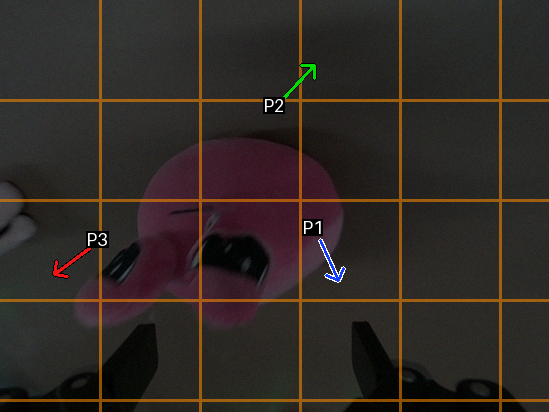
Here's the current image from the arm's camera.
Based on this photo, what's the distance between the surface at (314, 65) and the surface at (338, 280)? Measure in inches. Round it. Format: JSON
{"answer_in": 9}
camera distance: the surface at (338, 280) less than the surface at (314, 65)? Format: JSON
{"answer": false}
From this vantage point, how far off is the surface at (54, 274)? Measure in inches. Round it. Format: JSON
{"answer_in": 22}
